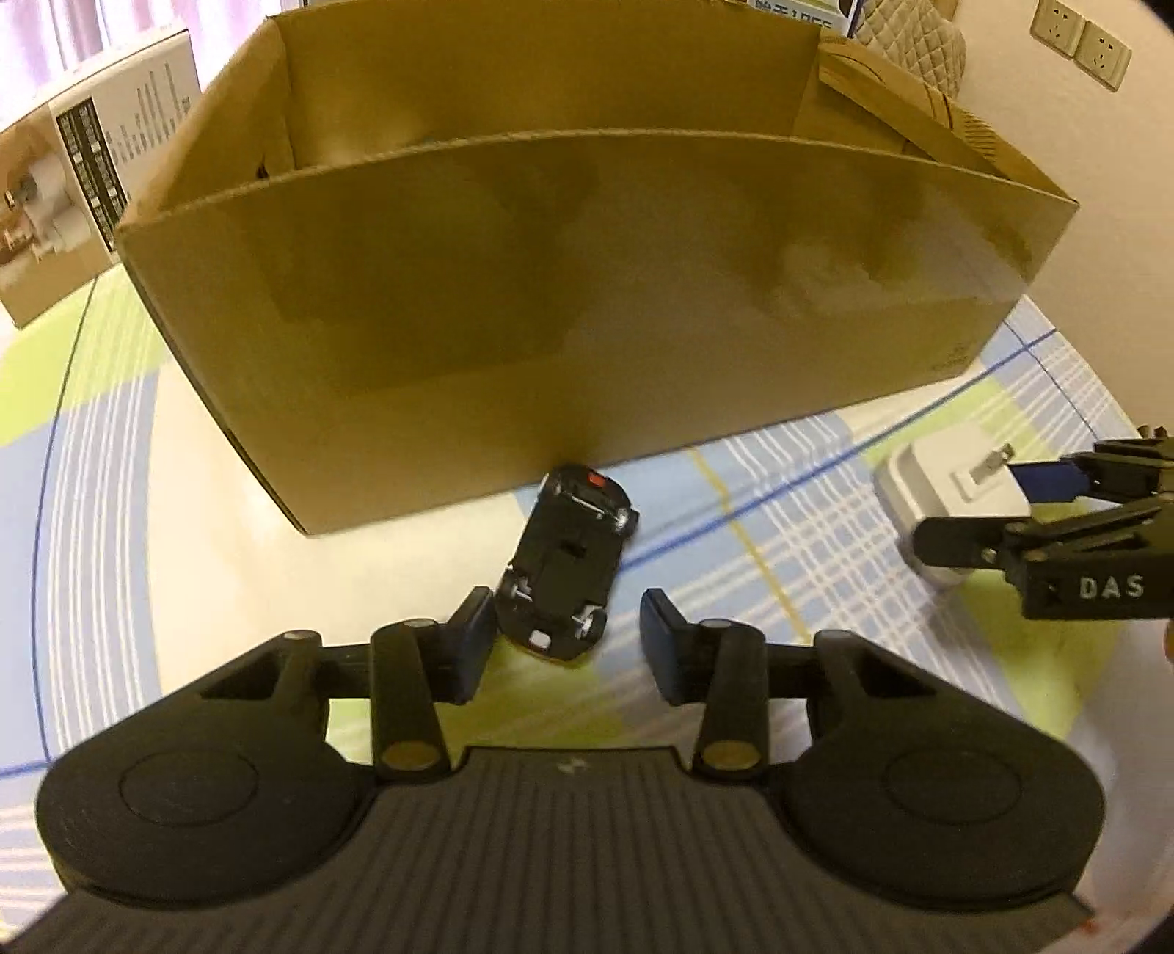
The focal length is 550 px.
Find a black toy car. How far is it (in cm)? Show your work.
Position in the image: (556, 584)
Opposite edges: (519, 542), (612, 581)
Size in pixels = √((612 - 519)² + (581 - 542)²) = 101 px
Real size ≈ 2.9 cm
Depth = focal length · real size / size in pixels = 550 · 2.9 / 101 = 15.8 cm
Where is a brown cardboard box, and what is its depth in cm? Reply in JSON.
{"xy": [438, 253], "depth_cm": 9.6}
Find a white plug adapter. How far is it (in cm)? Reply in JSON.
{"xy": [952, 472], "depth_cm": 17.8}
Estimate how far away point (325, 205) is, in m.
0.078
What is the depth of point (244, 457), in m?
0.125
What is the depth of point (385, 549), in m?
0.173
